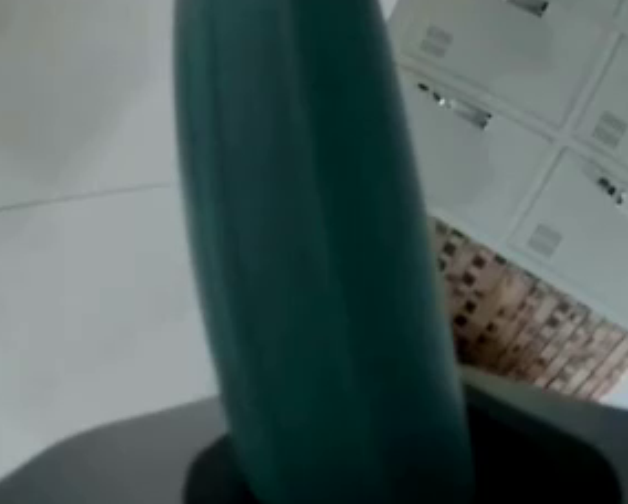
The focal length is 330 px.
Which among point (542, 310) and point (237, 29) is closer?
point (237, 29)

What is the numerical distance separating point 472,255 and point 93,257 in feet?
3.387

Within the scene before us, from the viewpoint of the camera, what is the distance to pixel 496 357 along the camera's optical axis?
109.9 centimetres

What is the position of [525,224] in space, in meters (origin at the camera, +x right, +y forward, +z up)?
(0.432, 0.597, 0.050)

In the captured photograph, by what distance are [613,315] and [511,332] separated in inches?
20.69

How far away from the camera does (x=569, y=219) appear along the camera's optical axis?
21.52 inches

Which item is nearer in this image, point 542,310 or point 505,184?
point 505,184

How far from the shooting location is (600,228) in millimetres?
517

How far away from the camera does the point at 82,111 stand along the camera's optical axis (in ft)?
1.022

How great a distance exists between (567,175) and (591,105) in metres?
0.152

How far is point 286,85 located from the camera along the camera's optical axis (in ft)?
0.197

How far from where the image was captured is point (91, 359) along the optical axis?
504 mm

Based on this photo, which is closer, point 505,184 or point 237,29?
point 237,29

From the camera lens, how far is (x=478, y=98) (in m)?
0.574

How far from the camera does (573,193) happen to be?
1.732ft

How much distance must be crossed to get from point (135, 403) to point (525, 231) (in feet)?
2.916

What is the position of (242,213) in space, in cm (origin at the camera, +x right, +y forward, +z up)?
(-1.4, 6.3, 0.7)
